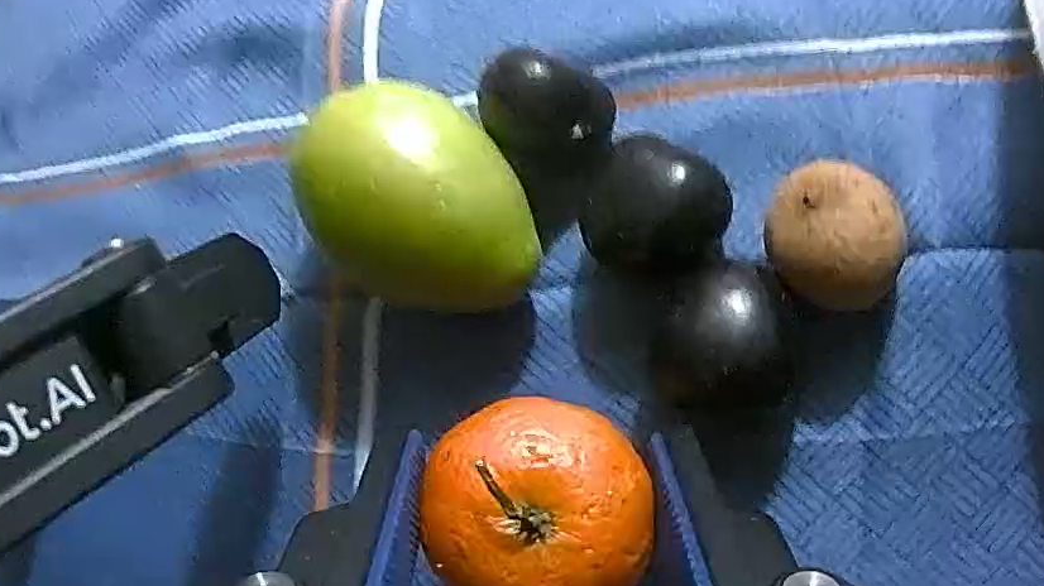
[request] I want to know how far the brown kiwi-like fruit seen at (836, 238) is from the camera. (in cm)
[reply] 11.9 cm
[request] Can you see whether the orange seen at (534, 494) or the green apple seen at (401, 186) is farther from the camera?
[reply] the green apple
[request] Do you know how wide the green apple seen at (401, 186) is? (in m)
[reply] 0.037 m
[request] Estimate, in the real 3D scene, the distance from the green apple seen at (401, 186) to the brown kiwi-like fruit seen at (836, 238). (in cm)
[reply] 7.4 cm
